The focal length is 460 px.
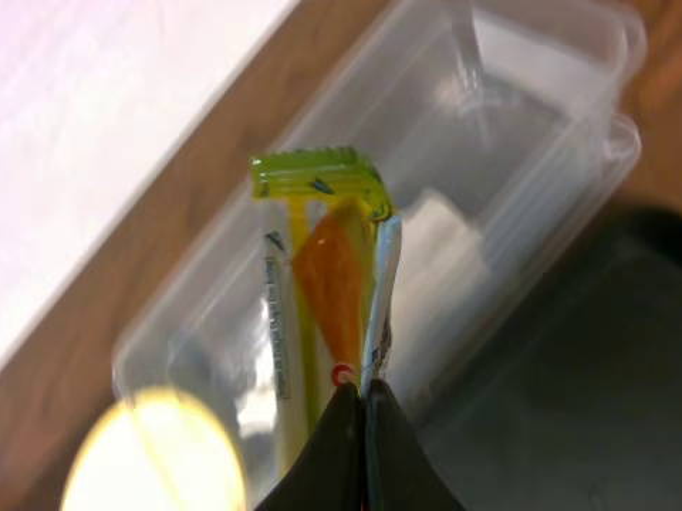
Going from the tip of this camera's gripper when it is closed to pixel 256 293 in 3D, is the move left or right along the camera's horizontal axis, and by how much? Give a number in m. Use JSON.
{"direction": "left", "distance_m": 0.063}

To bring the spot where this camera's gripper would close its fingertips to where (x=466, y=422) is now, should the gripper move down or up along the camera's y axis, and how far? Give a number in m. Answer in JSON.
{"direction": "down", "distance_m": 0.065}

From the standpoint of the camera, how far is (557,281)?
27.3cm

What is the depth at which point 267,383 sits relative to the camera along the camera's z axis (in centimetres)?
33.5

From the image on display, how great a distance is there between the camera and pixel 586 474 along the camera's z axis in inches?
9.35

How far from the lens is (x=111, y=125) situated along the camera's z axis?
432mm

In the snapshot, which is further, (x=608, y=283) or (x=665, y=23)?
(x=665, y=23)

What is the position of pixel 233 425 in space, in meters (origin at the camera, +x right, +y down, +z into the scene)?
(-0.077, 0.123, 0.335)

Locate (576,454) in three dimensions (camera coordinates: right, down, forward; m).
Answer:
(0.127, 0.107, 0.242)

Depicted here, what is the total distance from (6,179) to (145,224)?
0.388 feet

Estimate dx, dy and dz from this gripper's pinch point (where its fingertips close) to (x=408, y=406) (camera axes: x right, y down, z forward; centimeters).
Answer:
(4.0, 6.1, 19.6)

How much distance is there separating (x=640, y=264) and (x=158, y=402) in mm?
340

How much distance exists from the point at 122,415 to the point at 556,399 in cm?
33.2

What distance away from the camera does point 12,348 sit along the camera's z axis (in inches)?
20.09

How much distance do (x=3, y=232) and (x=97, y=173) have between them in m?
0.096

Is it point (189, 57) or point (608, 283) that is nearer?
point (608, 283)

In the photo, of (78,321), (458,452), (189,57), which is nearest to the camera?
(458,452)

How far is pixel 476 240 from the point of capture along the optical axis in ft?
0.927

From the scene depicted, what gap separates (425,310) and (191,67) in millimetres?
329

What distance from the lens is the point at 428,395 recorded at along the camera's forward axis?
11.31 inches

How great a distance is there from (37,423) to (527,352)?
457 mm

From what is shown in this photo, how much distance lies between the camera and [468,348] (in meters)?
0.285

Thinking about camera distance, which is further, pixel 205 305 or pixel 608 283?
pixel 205 305

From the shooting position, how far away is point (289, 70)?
1.447 feet

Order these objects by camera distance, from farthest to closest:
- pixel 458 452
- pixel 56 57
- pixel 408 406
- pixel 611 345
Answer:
pixel 56 57 > pixel 408 406 > pixel 458 452 > pixel 611 345

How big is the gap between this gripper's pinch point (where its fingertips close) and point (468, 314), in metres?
0.212

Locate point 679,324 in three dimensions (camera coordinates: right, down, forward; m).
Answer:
(0.181, 0.037, 0.238)
